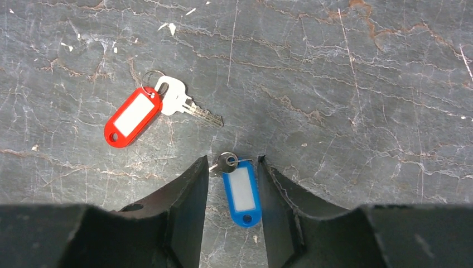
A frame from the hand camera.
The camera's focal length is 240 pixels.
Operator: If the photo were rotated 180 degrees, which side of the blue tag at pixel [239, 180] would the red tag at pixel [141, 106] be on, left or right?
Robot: right
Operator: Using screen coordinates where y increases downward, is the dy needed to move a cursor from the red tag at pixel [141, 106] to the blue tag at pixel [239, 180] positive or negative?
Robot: positive
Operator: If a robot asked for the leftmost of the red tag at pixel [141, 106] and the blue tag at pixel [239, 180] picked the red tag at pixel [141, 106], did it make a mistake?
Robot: no
